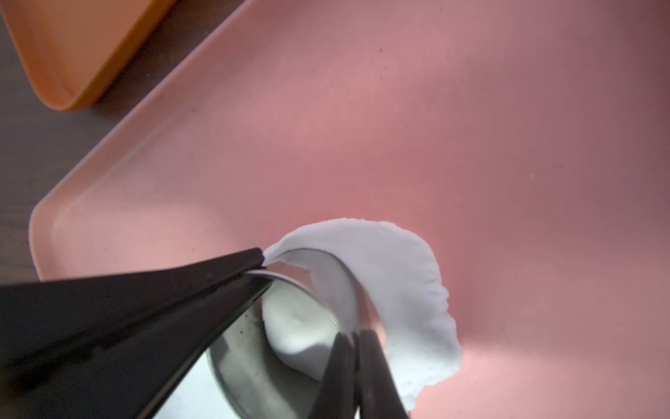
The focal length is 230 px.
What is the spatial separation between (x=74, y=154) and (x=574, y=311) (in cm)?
33.5

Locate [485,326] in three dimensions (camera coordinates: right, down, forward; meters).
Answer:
(0.074, 0.054, 0.119)

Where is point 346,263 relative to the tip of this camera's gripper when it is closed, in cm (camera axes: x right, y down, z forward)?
(0.3, -2.6, 2.1)

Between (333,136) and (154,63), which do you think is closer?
(333,136)

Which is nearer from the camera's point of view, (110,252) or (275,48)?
(275,48)

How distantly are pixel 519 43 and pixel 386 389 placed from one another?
0.421 feet

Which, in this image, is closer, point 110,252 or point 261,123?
point 261,123

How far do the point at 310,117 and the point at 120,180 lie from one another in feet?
0.541

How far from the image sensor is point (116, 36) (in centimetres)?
15.5

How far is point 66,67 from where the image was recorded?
0.173 m

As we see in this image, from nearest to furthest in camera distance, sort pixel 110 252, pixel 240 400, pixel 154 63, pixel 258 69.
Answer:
1. pixel 240 400
2. pixel 258 69
3. pixel 154 63
4. pixel 110 252

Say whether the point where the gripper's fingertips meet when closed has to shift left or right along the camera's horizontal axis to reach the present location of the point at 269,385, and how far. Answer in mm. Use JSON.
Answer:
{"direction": "left", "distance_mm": 35}

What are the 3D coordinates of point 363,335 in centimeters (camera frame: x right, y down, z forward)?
(0.9, 4.4, 8.8)

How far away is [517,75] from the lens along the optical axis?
0.096m

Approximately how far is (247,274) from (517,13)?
5.84 inches

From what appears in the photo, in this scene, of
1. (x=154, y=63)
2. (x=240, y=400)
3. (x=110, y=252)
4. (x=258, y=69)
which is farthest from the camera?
(x=110, y=252)

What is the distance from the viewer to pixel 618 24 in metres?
0.086

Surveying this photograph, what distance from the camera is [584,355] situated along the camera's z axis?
0.105 meters

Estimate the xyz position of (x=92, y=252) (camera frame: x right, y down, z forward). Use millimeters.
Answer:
(-210, 33, 200)

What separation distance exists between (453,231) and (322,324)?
75 millimetres

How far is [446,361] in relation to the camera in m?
0.121

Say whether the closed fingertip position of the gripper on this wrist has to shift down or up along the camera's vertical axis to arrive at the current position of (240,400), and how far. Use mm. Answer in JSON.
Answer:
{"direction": "down", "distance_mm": 31}

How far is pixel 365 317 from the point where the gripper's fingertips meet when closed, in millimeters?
20

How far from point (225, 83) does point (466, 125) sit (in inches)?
5.24

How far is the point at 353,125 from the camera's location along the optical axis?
118 mm

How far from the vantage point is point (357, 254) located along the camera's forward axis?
0.114 metres

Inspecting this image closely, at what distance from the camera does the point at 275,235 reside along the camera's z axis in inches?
5.56
